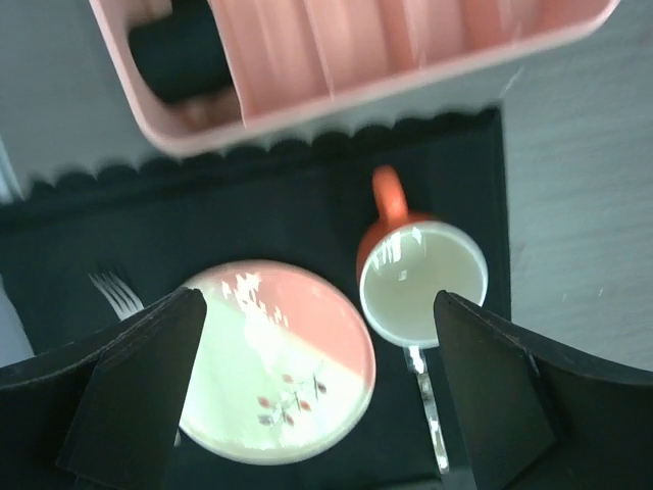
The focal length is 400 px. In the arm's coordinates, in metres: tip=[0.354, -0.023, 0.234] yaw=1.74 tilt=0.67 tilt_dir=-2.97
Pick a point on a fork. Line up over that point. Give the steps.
Fork: pixel (117, 292)
Spot straight below the gripper: (320, 219)
Gap right in the picture ≈ -0.186 m
Gap up in the picture ≈ -0.068 m
Picture right, in the arm's axes = (cos(yaw), sin(yaw)) = (cos(1.74), sin(1.74)) = (-0.168, 0.986)
Picture up, in the arm's axes = (-sin(yaw), cos(yaw)) = (-0.986, -0.168)
Move = gap right · picture right + gap up · picture up = -0.186 · (-0.168, 0.986) + (-0.068) · (-0.986, -0.168) = (0.098, -0.172) m
Target = tip + move = (0.354, -0.023) + (0.098, -0.172) = (0.452, -0.195) m
Distance to move = √(0.098² + (-0.172)²) = 0.198 m
Lined up before moving (within 0.02 m)? 0.198 ≥ 0.02, so no
